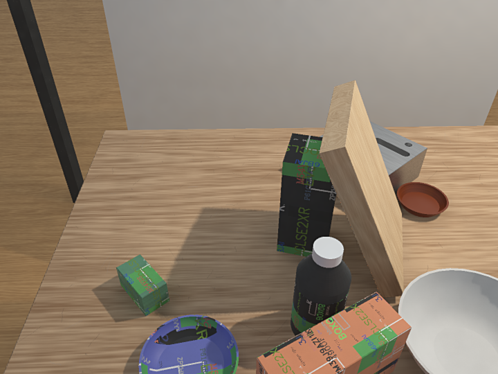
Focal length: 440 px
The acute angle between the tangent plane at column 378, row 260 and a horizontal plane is 90°.
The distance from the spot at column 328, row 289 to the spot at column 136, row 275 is 23.4cm.
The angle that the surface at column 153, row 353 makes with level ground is 44°.
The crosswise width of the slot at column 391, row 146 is 1.5cm.
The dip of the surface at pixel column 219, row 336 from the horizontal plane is 46°.
